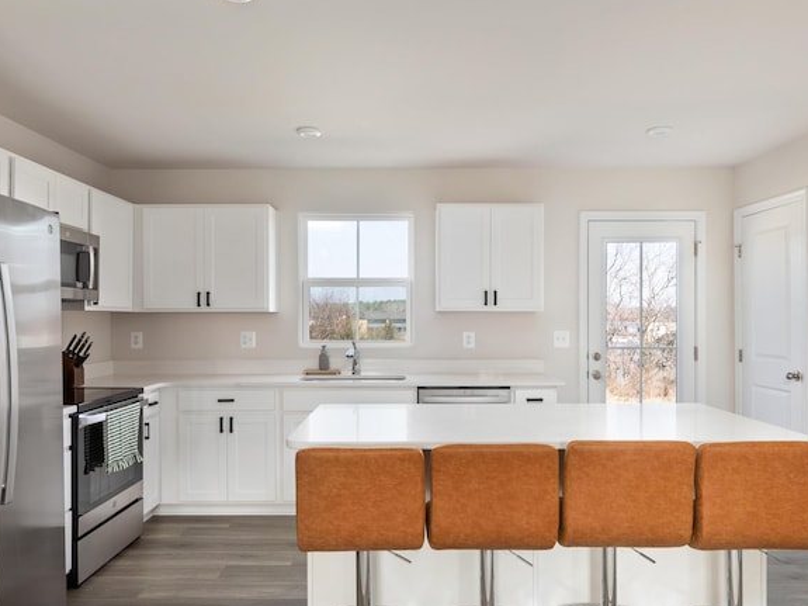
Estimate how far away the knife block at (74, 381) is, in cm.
319.3
